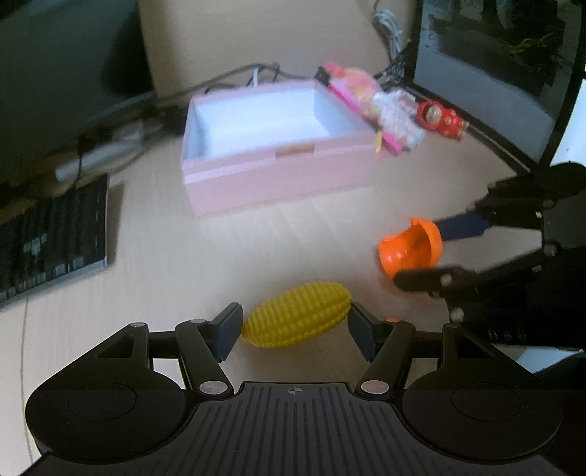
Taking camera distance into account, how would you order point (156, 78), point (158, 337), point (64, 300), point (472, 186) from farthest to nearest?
1. point (156, 78)
2. point (472, 186)
3. point (64, 300)
4. point (158, 337)

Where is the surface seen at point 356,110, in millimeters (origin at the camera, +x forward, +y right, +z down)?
(342, 85, -182)

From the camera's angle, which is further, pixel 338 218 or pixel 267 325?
pixel 338 218

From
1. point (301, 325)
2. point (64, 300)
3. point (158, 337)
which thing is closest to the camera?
point (158, 337)

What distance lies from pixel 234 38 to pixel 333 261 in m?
0.422

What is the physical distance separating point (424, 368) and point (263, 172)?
8.55 inches

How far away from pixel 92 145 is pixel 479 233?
0.534 m

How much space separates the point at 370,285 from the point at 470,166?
0.911 ft

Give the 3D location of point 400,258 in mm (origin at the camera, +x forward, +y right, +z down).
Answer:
(199, 81, 13)

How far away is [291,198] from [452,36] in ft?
1.640

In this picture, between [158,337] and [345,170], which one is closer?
[158,337]

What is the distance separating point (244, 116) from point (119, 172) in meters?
0.212

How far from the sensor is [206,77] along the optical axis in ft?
1.348

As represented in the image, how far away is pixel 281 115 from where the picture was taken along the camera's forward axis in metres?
0.398

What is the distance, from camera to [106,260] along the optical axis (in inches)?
8.89

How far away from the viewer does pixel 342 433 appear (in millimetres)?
46

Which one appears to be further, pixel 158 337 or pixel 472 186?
pixel 472 186

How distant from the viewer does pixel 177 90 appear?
0.403 meters

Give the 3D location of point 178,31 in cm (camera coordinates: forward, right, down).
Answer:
(32.4, -19.3, -35.1)

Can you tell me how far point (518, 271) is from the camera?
0.304 feet

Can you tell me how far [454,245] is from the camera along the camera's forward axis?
9.69 inches

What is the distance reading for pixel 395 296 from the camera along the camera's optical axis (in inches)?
8.41

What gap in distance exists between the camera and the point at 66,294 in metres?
0.210
